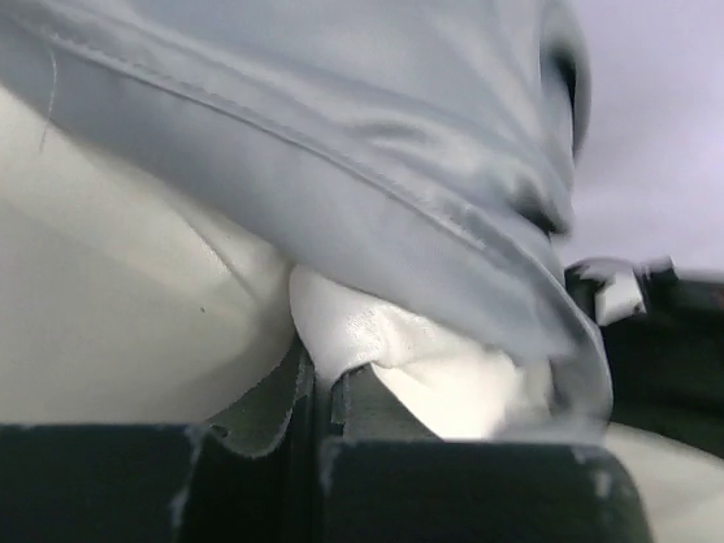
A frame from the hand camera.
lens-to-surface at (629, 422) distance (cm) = 22
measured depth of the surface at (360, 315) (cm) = 14
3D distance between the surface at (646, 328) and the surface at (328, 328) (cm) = 17
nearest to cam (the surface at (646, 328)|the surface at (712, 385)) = surface at (712, 385)
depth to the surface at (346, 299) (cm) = 14
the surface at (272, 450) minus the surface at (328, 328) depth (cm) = -7
